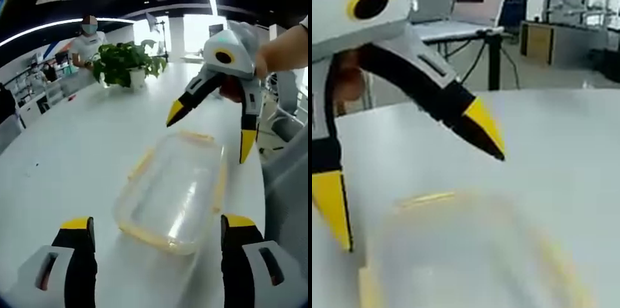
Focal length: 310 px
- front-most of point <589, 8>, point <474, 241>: point <474, 241>
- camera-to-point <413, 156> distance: 444 mm
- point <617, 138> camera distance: 513 mm
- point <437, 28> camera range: 791 mm
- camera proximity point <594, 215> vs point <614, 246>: point <614, 246>
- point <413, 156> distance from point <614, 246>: 293 mm
